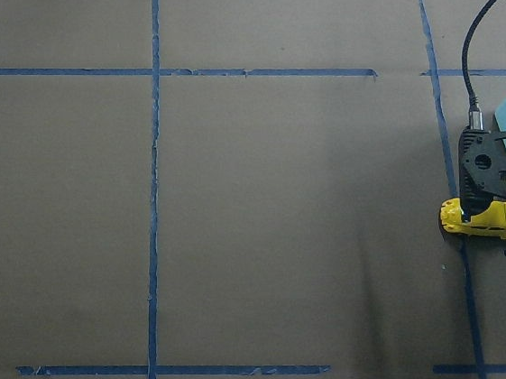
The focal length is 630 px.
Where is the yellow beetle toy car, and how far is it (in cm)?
(499, 220), 78.7 cm
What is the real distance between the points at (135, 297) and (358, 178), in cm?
33.6
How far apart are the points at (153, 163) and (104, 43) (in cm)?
19.7
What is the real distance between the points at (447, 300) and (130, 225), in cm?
41.0
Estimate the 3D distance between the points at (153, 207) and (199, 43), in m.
0.254
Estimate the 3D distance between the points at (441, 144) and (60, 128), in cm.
52.1
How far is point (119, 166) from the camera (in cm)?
84.8
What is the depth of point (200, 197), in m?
0.832
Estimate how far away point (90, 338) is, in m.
0.766
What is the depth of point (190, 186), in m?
0.838
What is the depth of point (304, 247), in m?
0.814
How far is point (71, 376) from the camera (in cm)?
75.4
